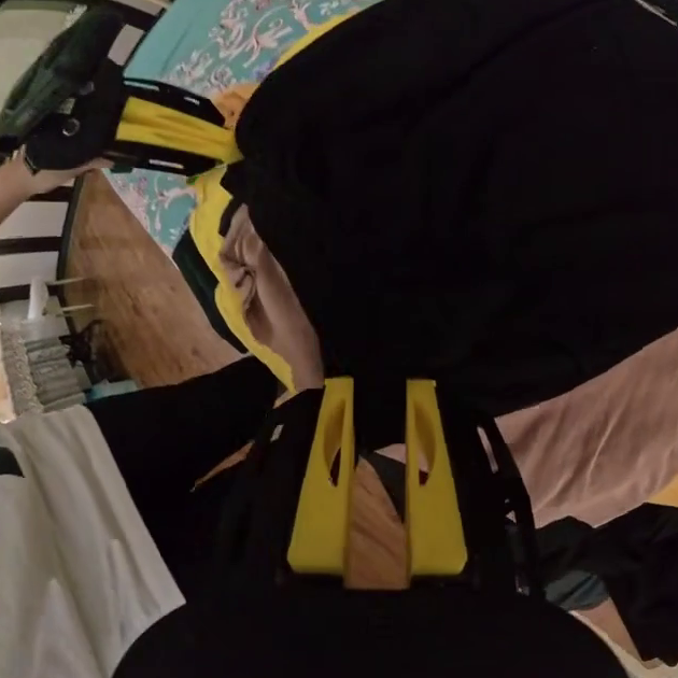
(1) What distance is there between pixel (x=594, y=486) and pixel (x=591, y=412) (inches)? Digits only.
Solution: 3.2
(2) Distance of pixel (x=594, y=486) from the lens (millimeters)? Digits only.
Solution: 211
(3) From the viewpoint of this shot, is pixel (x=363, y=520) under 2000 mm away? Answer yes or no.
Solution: yes
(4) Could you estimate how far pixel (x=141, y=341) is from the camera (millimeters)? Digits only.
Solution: 2015
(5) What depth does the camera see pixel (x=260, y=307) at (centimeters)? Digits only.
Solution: 40.7
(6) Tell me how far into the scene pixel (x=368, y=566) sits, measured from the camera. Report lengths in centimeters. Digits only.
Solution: 125.2
